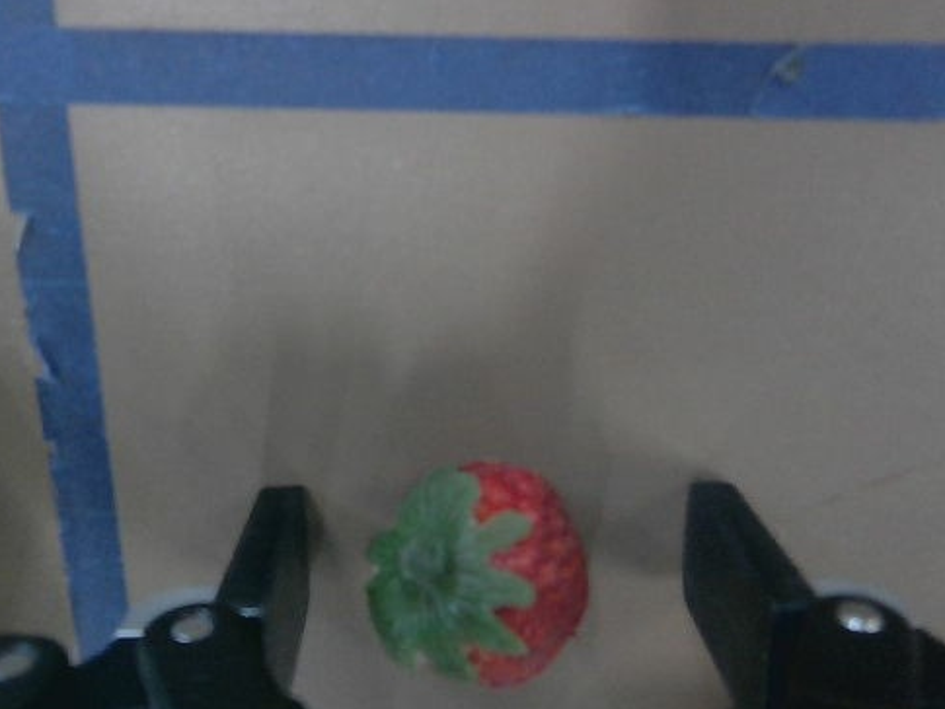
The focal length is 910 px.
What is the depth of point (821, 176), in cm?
12.4
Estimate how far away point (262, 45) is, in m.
0.117
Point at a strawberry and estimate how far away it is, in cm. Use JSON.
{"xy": [480, 589], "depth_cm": 11.9}
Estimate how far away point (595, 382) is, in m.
0.137
